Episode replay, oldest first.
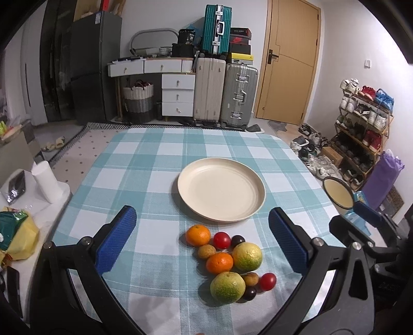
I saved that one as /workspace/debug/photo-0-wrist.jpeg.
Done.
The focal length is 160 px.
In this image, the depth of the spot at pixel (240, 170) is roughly 40 cm.
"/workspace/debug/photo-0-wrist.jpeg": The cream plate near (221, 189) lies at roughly 35 cm from the camera.
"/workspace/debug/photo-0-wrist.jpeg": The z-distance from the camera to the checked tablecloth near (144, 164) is 40 cm.
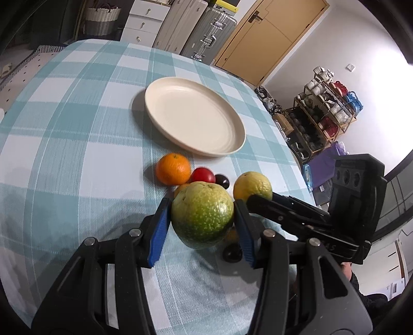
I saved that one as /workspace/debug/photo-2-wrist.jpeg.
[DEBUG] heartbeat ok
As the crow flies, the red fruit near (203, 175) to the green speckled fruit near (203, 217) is 10 cm.
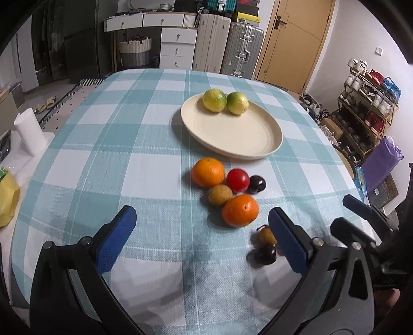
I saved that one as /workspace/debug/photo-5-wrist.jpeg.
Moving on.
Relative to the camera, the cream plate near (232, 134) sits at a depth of 27 cm.
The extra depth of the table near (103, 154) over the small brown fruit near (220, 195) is 4 cm.
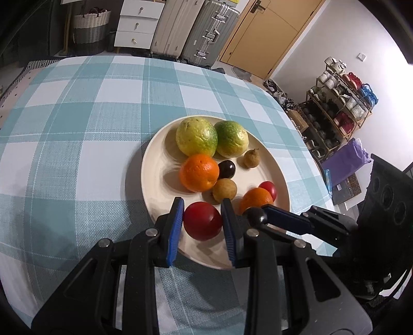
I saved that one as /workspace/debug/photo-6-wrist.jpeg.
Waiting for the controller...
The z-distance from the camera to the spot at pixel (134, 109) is 20 cm.
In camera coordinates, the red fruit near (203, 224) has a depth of 10 cm.
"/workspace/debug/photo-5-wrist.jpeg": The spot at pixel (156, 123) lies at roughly 27 cm from the camera.
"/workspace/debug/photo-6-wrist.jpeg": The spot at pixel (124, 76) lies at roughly 23 cm from the camera.
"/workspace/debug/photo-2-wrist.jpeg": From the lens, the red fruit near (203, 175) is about 18 cm away.
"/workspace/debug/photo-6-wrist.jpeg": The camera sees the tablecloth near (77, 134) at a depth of 15 cm.
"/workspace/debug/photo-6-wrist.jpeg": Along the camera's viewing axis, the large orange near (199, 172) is 14 cm out.
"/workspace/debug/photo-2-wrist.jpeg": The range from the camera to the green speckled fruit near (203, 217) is 9 cm.
